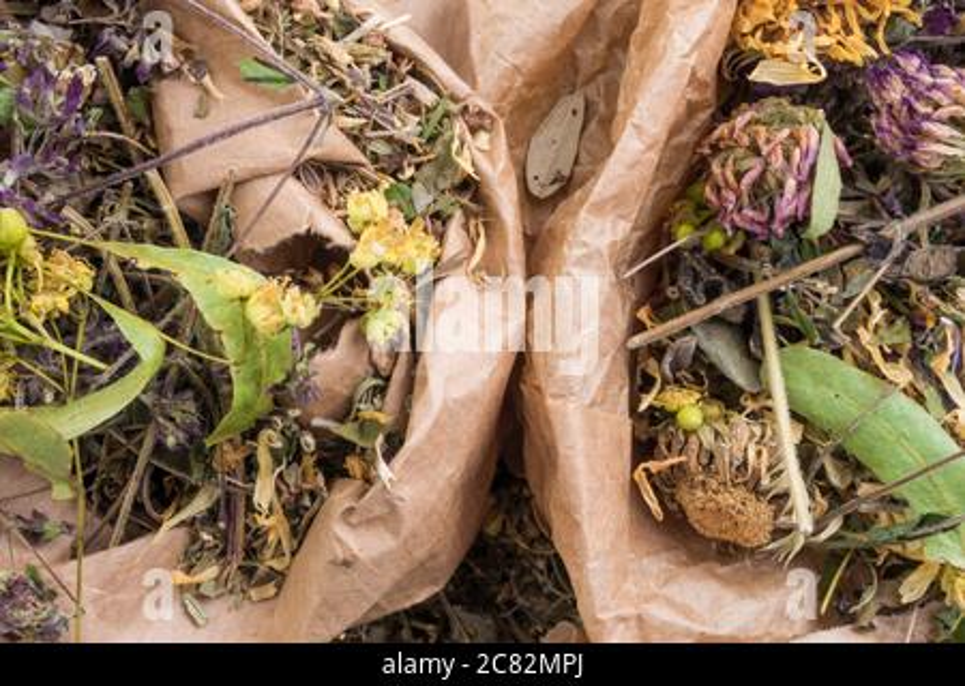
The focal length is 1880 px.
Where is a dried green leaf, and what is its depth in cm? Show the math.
Position in the image: (230, 326)
Edges: (174, 249), (271, 408)
Apparent span = sqrt((271 - 174)**2 + (408 - 249)**2) = 186 px
Actual span ~ 3.2 cm
Distance = focal length * actual span / apparent span = 1880 * 3.2 / 186 = 32.3 cm
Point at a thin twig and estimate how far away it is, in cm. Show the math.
Position in the image: (187, 151)
Edges: (43, 206), (324, 97)
Apparent span = sqrt((324 - 43)**2 + (206 - 97)**2) = 301 px
Actual span ~ 5.4 cm
Distance = focal length * actual span / apparent span = 1880 * 5.4 / 301 = 33.7 cm
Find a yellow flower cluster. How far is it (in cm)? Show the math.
Position in the image: (389, 236)
Edges: (348, 206), (429, 266)
Apparent span = sqrt((429 - 348)**2 + (266 - 206)**2) = 101 px
Actual span ~ 1.8 cm
Distance = focal length * actual span / apparent span = 1880 * 1.8 / 101 = 33.5 cm
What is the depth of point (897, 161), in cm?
36.0
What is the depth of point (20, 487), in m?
0.351
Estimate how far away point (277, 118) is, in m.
0.336
